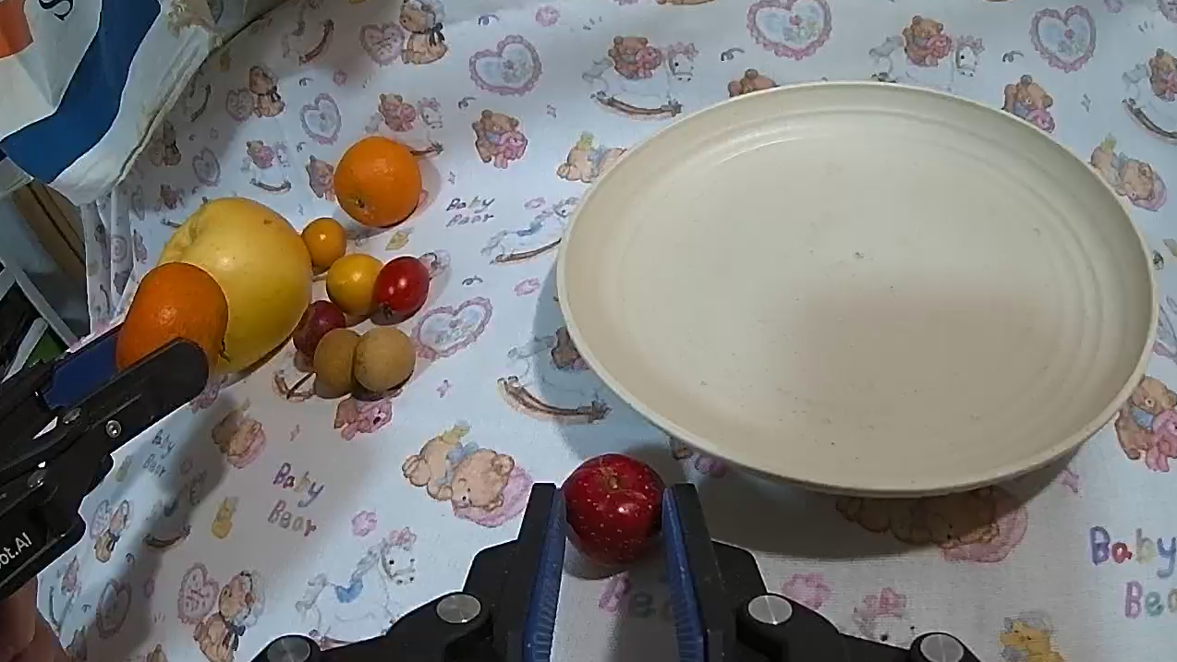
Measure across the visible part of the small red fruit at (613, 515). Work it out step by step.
Real size ≈ 2.6 cm
Endpoints: (613, 454), (613, 563)
Apparent size = 563 - 454 = 109 px
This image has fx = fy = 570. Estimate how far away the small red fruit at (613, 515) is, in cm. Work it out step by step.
Distance from the camera = focal length * real size / apparent size = 570 * 2.6 / 109 = 13.6 cm
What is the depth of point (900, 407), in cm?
13.6
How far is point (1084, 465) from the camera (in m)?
0.110
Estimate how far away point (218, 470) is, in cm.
20.4
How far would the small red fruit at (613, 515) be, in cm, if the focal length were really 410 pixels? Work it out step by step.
Distance from the camera = focal length * real size / apparent size = 410 * 2.6 / 109 = 9.8 cm
